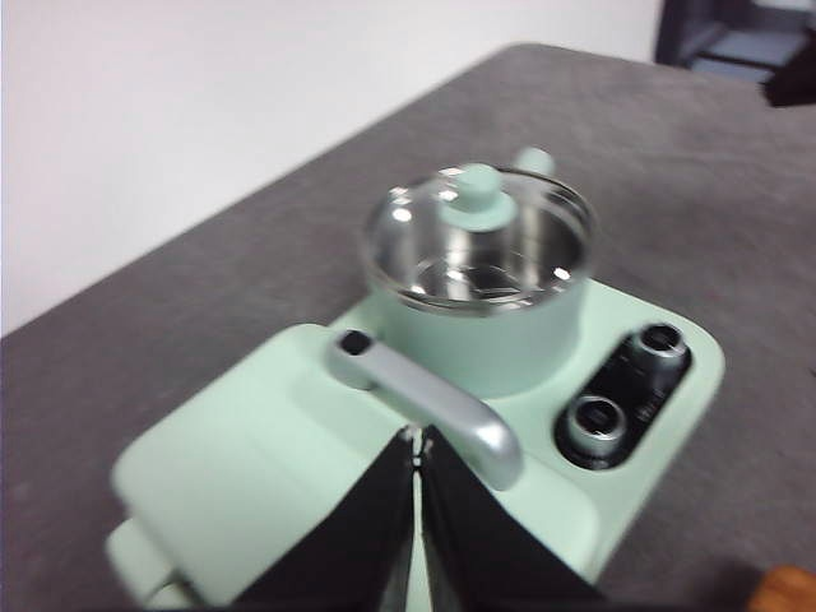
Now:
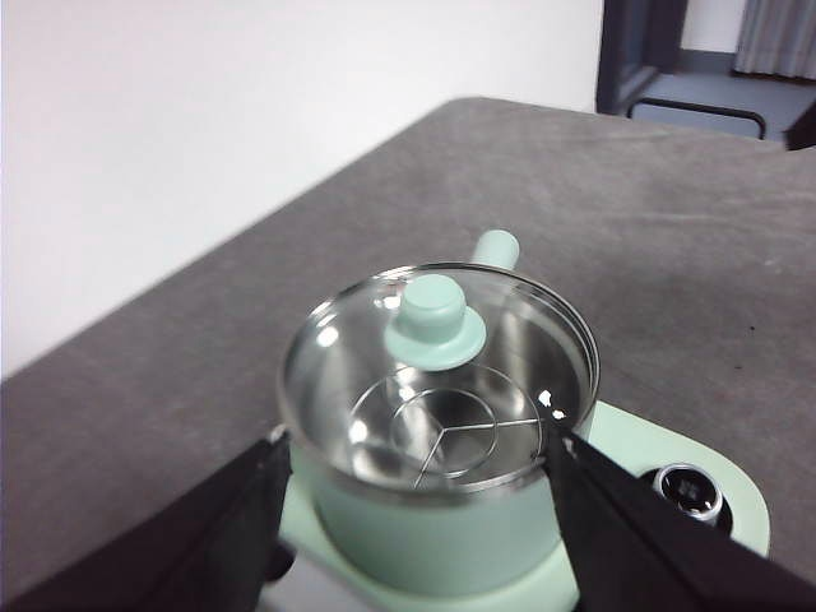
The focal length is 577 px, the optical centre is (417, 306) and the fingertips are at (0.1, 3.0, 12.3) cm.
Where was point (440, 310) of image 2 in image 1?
[481, 187]
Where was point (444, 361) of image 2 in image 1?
[481, 225]
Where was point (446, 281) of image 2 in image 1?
[489, 168]
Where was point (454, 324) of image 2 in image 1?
[491, 198]
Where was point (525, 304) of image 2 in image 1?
[547, 198]
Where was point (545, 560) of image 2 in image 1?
[545, 380]
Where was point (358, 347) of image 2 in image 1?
[421, 226]
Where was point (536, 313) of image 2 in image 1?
[552, 204]
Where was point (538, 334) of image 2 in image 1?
[554, 220]
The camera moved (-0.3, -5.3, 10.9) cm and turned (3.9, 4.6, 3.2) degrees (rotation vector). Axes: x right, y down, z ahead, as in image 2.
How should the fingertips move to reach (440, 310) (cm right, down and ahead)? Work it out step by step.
Match in image 1: (481, 187)
Lens distortion: small
Corrected for the turn = (481, 187) rotated by (-3.9, -4.6, -3.2) degrees = (428, 226)
Parallax in y = 226 - 310 = -84 px
Pixels from centre = 226 - 306 = -80 px
Depth = (focal length · move down - pixels from centre · move ahead) / parallax = (577 · (-5.3) - (-80) · 10.9) / (-84) = (-3058.1 - (-872)) / (-84) = -2186.1 / (-84) = 26.0 cm
Right of the camera = (x - centre x) · depth / focal length = (440 - 417) · 26.0 / 577 = 1.0 cm
Down from the camera = (y - centre y) · depth / focal length = (310 - 306) · 26.0 / 577 = 0.2 cm
Offset = (right, down, depth) - fingertips = (1.0, 0.2, 26.0) - (0.1, 3.0, 12.3) = (0.9, -2.8, 13.7) cm
Would closing now pinch that exact spot? no
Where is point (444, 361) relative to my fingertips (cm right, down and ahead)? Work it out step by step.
Match in image 1: (481, 225)
Lens distortion: small
Corrected for the turn = (481, 225) rotated by (-3.9, -4.6, -3.2) degrees = (431, 263)
Parallax in y = 263 - 361 = -98 px
Pixels from centre = 263 - 306 = -43 px
Depth = (focal length · move down - pixels from centre · move ahead) / parallax = (577 · (-5.3) - (-43) · 10.9) / (-98) = (-3058.1 - (-468.7)) / (-98) = -2589.4 / (-98) = 26.4 cm
Right of the camera = (x - centre x) · depth / focal length = (444 - 417) · 26.4 / 577 = 1.2 cm
Down from the camera = (y - centre y) · depth / focal length = (361 - 306) · 26.4 / 577 = 2.5 cm
Offset = (right, down, depth) - fingertips = (1.2, 2.5, 26.4) - (0.1, 3.0, 12.3) = (1.1, -0.5, 14.1) cm
Would closing now pinch that exact spot? no
